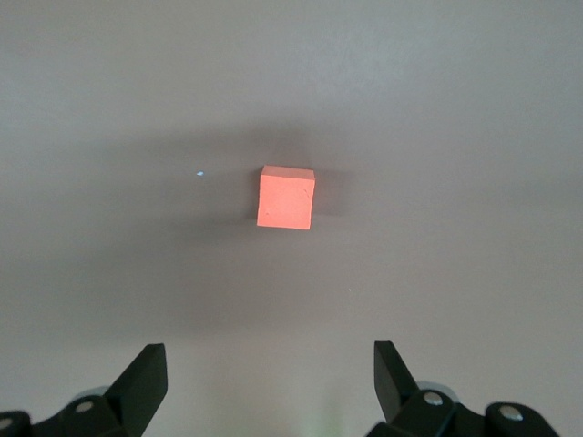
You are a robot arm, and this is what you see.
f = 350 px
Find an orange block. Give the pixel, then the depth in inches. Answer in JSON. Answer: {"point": [286, 198], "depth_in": 15.8}
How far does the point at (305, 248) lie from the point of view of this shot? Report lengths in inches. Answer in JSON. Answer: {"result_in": 19.4}
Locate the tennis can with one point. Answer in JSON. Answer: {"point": null}
